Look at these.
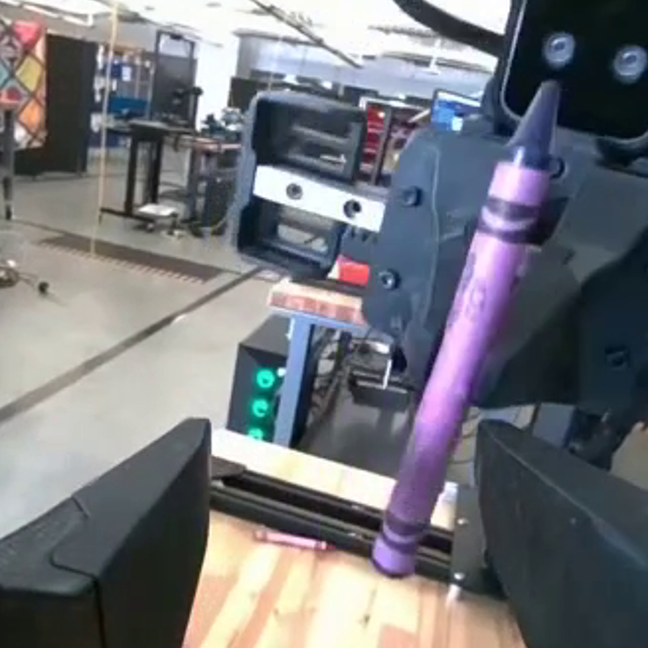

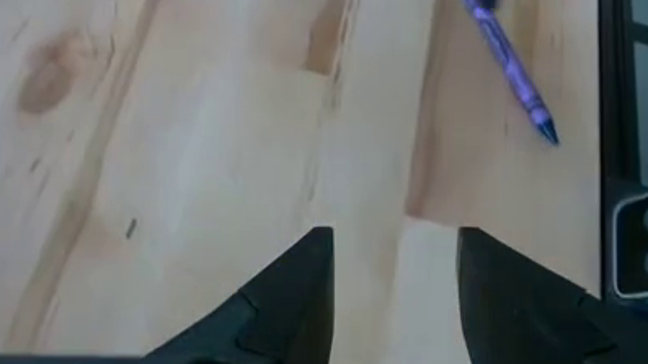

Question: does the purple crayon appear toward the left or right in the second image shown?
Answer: right

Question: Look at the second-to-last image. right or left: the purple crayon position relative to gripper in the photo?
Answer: right

